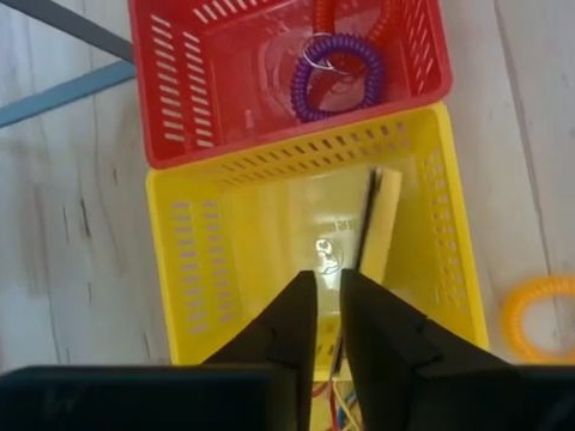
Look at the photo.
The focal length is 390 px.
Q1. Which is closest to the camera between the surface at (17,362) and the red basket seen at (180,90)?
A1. The red basket seen at (180,90)

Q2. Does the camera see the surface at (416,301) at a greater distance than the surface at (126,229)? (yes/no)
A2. No

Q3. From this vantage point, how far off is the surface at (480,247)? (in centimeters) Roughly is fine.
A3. 20cm

